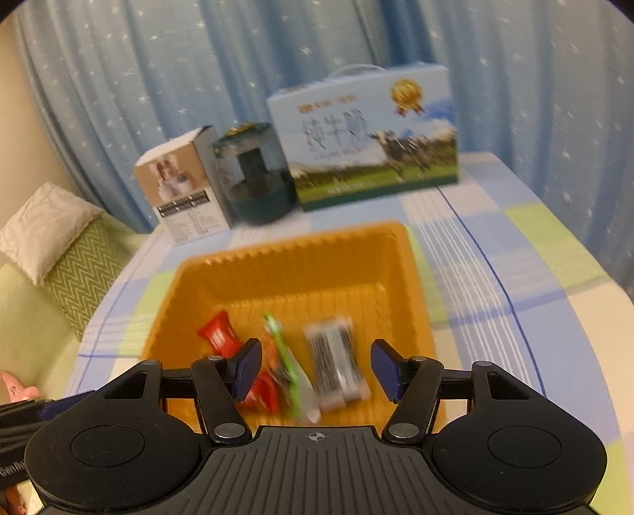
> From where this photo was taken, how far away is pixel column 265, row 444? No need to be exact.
5cm.
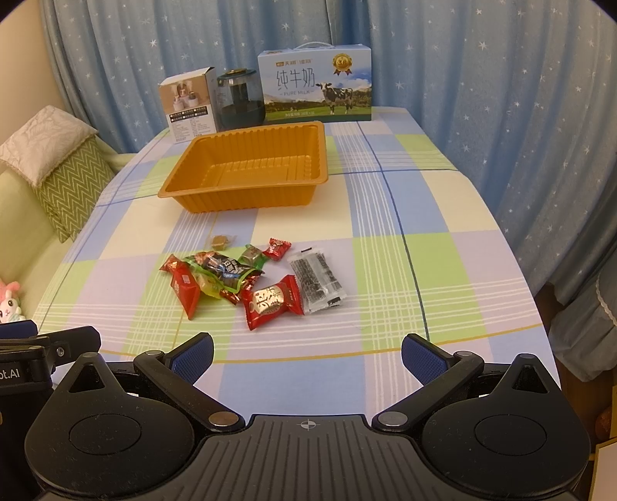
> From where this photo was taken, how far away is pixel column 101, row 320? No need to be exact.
34cm.
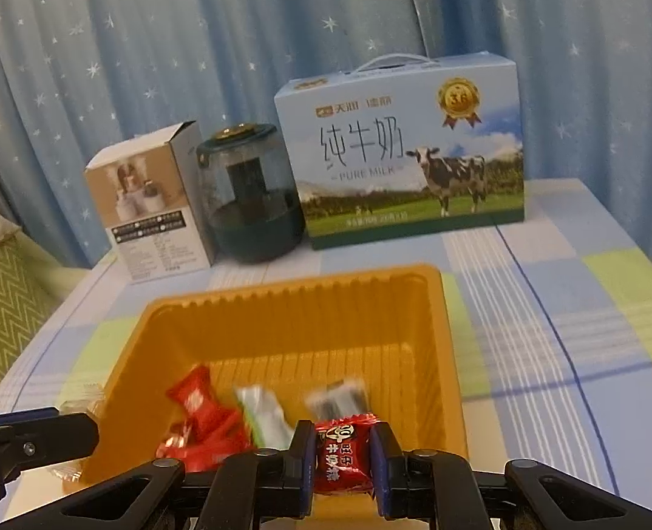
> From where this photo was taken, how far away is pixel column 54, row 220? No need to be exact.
128cm.
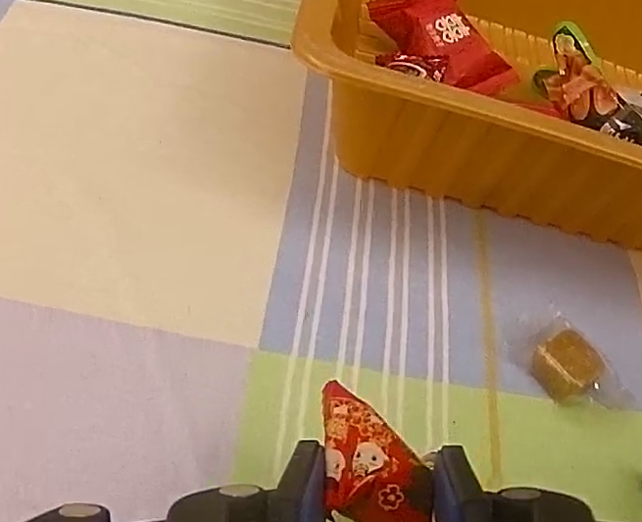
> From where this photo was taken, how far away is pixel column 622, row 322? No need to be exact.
27cm.
